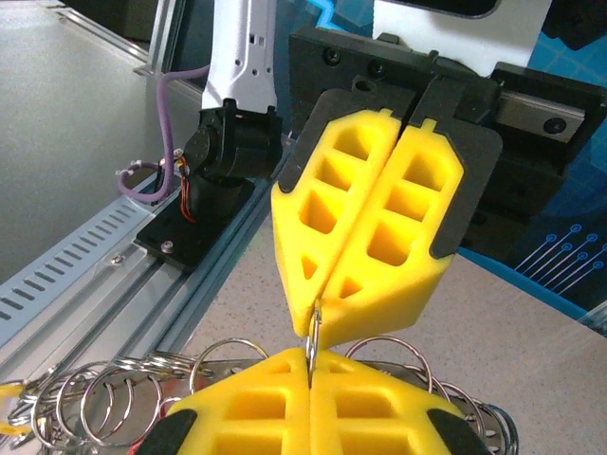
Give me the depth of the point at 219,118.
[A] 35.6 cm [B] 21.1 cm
[A] 35.6 cm
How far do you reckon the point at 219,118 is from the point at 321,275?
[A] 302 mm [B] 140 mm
[A] 302 mm
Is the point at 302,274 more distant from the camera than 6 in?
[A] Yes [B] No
[B] No
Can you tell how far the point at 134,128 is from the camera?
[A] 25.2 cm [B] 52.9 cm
[B] 52.9 cm
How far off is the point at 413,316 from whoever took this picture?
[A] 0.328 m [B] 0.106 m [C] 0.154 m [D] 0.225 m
[B] 0.106 m
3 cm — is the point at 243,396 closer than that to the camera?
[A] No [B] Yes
[A] No
